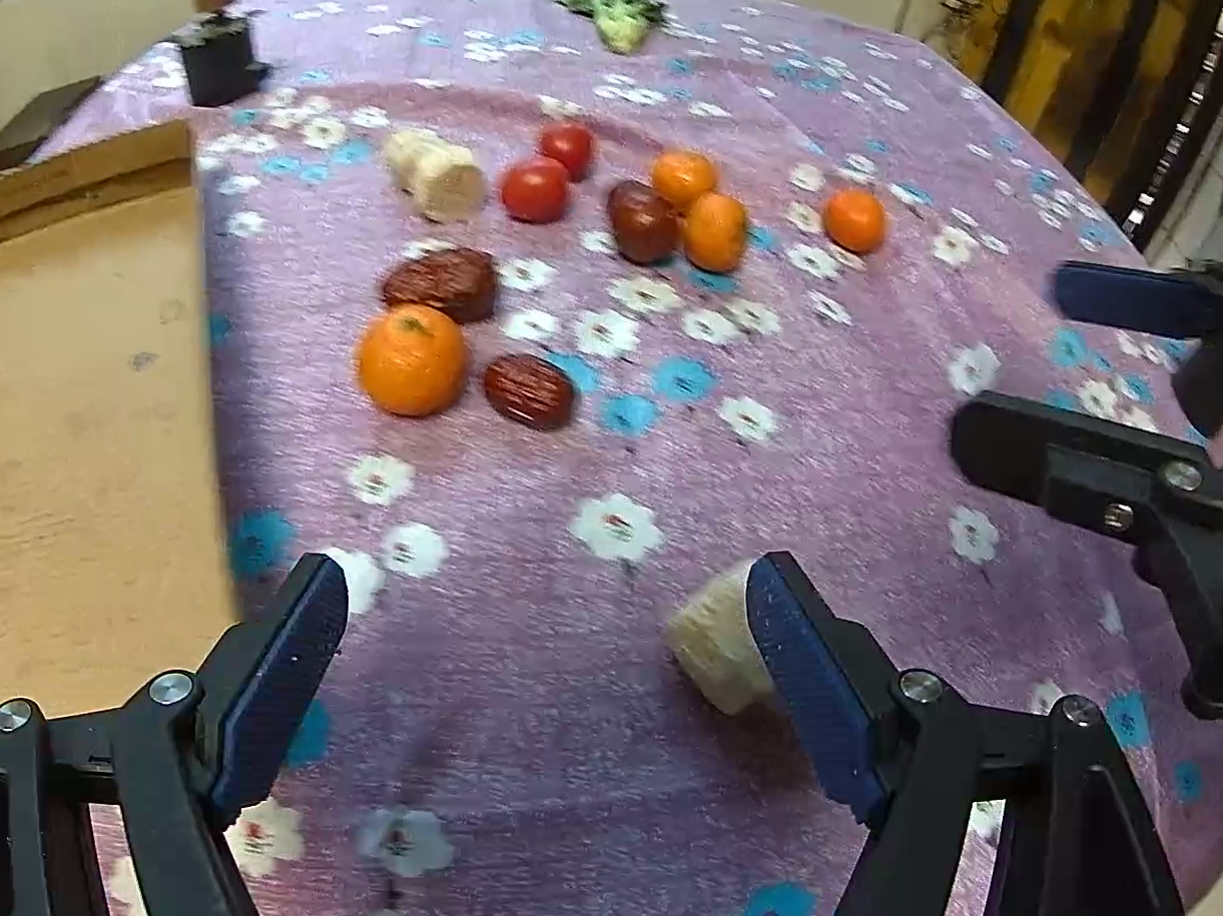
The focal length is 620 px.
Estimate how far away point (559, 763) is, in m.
0.133
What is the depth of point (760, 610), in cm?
10.5
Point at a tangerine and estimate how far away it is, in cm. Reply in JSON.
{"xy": [412, 359], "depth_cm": 18.2}
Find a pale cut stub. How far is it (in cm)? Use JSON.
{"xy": [706, 636], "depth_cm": 13.5}
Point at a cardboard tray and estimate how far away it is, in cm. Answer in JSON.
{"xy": [66, 323], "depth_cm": 20.7}
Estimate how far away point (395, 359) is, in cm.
18.2
